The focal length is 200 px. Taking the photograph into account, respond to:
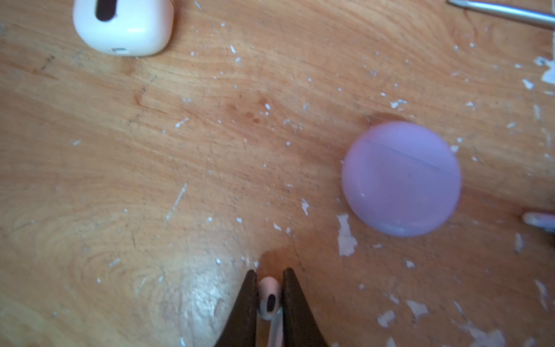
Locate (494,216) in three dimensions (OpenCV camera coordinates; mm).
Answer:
(109, 20, 103)

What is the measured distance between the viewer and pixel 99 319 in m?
0.103

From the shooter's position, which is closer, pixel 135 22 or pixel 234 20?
pixel 135 22

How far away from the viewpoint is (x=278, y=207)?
107mm

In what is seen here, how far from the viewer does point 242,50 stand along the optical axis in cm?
11.8

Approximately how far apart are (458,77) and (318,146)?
8.7 centimetres

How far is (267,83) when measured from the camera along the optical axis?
11.5 centimetres

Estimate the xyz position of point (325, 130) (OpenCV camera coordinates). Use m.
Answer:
(0.027, -0.023, 0.111)

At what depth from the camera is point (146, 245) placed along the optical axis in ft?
0.349

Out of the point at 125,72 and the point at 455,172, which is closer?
the point at 455,172

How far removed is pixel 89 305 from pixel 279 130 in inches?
5.38

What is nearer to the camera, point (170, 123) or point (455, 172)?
point (455, 172)

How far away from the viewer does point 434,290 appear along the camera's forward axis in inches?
3.92

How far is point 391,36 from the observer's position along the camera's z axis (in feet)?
0.381

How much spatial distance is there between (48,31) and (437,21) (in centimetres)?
25.3

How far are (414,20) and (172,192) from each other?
0.171 meters

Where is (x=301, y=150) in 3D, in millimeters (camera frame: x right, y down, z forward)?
(13, -13, 110)

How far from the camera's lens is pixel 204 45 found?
0.392ft

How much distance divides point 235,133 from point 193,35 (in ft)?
0.222

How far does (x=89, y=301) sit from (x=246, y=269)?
0.087 m

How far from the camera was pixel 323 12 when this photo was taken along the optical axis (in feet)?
0.392
